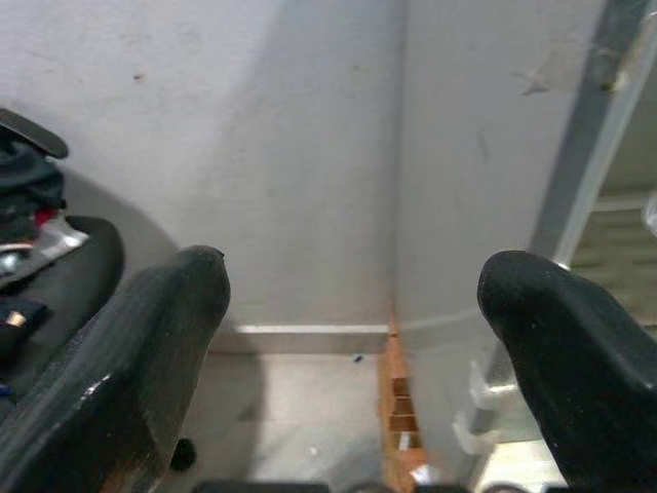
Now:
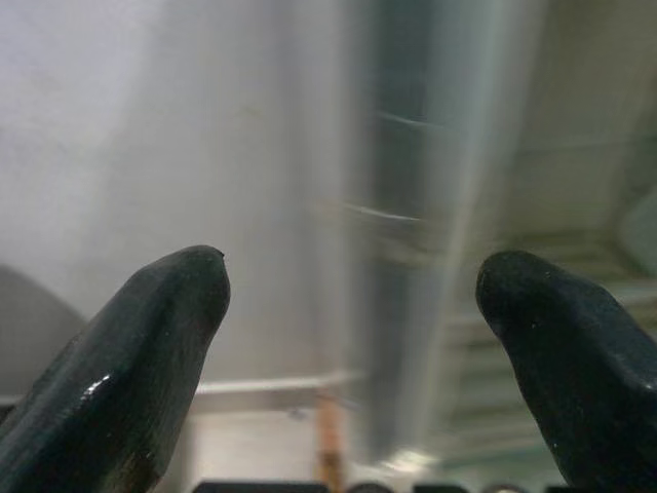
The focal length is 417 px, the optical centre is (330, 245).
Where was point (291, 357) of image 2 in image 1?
[359, 305]
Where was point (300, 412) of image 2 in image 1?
[363, 357]
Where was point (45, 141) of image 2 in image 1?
[181, 93]
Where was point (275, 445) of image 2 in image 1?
[340, 383]
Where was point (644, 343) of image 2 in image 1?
on the gripper
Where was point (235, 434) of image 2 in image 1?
[304, 371]
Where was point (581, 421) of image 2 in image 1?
on the gripper
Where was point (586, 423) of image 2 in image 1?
on the gripper
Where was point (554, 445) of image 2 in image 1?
on the gripper
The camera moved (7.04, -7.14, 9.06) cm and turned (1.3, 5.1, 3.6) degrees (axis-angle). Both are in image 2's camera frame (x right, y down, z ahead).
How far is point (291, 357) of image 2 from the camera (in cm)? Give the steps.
In image 1: (359, 305)
Lens distortion: small
Without the rotation = (359, 305) rotated by (-1.3, -5.1, -3.6) degrees = (326, 314)
Shift in y = 314 - 357 = -43 px
Pixels from centre = 314 - 245 = 69 px
Depth = (focal length * move down - pixels from centre * move ahead) / shift = (417 * (-7.14) - 69 * 9.06) / (-43) = (-2977.38 - 625.14) / (-43) = -3602.52 / (-43) = 83.8 cm
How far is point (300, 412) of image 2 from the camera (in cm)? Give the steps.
In image 1: (363, 357)
Lens distortion: small
Without the rotation = (363, 357) rotated by (-1.3, -5.1, -3.6) degrees = (333, 366)
Shift in y = 366 - 412 = -46 px
Pixels from centre = 366 - 245 = 121 px
Depth = (focal length * move down - pixels from centre * move ahead) / shift = (417 * (-7.14) - 121 * 9.06) / (-46) = (-2977.38 - 1096.26) / (-46) = -4073.64 / (-46) = 88.6 cm
